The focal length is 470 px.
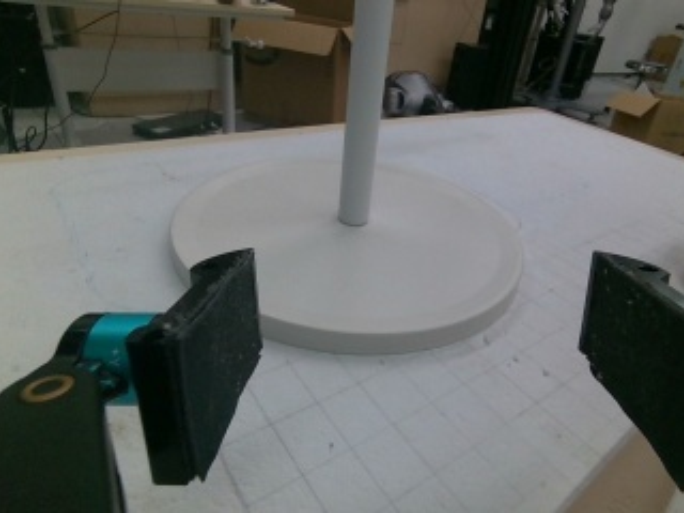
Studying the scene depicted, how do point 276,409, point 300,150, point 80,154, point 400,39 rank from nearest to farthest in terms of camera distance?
point 276,409, point 80,154, point 300,150, point 400,39

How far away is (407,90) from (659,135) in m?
1.42

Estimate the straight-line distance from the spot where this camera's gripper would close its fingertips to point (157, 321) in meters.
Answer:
0.06

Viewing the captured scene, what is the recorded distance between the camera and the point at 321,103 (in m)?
2.32

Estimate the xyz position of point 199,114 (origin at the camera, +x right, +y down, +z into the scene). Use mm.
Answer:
(-706, -712, 2375)

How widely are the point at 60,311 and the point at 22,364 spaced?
0.03 meters

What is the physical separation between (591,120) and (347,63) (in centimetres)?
195.1

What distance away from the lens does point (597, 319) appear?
95mm

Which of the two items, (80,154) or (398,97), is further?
(398,97)

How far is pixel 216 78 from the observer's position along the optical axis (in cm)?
192.6

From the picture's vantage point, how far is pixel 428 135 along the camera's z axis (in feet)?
1.62

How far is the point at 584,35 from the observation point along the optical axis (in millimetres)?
3463

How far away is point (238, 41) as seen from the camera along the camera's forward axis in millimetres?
2374

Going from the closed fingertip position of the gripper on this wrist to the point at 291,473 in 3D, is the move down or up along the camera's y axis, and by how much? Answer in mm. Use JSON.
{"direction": "down", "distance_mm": 66}

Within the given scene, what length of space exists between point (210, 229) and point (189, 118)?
7.422ft

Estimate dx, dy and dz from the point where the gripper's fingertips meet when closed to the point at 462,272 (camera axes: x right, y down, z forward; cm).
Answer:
(4.9, 0.1, 14.0)

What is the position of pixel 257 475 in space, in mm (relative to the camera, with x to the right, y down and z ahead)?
(-28, 74, 158)

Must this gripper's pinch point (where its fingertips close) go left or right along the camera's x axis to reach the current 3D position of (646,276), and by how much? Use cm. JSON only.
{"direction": "right", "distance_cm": 3.9}

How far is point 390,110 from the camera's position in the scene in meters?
2.56

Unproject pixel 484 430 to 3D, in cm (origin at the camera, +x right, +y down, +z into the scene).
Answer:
(5.6, 6.8, 17.8)

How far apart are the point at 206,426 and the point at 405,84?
8.730 feet

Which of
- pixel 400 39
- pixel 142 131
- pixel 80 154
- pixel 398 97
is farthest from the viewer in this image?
pixel 400 39

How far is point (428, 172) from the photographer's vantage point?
0.40 m

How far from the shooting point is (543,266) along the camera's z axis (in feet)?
0.94

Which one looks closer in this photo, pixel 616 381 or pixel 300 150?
pixel 616 381

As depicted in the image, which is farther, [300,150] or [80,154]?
[300,150]

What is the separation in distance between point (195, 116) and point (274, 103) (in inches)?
15.60
